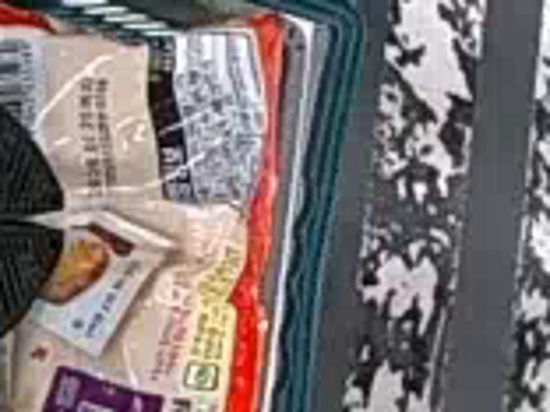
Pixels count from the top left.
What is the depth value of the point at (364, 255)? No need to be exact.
6 feet
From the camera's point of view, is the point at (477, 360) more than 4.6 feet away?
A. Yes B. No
A
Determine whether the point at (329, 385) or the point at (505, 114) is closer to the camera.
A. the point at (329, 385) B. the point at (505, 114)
A
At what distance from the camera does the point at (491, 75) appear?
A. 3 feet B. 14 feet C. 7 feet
C
